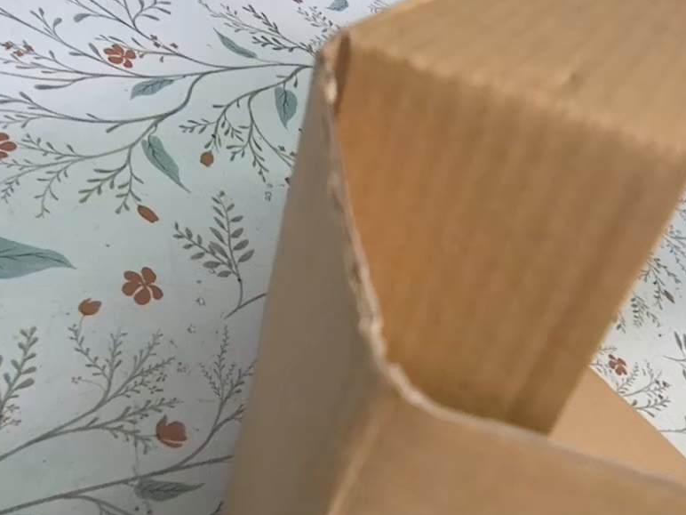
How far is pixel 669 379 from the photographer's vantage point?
1.250 ft

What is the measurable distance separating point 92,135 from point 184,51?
8.8cm

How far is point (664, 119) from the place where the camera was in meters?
0.08

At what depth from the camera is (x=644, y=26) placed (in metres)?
0.10

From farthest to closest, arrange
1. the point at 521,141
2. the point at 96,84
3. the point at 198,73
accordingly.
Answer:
the point at 198,73, the point at 96,84, the point at 521,141

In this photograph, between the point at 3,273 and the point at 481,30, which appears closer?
the point at 481,30

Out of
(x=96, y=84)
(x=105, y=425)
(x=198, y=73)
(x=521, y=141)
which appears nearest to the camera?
(x=521, y=141)

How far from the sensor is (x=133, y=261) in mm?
244

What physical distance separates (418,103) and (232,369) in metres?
0.17

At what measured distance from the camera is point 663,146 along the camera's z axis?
0.07 meters

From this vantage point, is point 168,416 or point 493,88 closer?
point 493,88

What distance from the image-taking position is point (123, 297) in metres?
0.23

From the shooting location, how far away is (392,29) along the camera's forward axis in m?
0.09

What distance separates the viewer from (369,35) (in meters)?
0.09

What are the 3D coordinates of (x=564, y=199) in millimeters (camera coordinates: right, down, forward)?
(27, -6, 78)

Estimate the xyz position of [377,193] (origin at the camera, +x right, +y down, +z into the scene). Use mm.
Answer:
(4, -8, 88)

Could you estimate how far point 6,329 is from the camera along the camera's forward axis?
0.20m

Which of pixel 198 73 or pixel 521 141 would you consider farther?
pixel 198 73

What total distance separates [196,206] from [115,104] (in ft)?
0.21

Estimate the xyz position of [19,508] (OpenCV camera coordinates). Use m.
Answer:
(-0.099, 0.072, 0.168)

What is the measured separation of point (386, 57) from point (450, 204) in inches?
0.77

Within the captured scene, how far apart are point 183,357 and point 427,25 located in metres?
0.17

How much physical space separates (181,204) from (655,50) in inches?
8.44
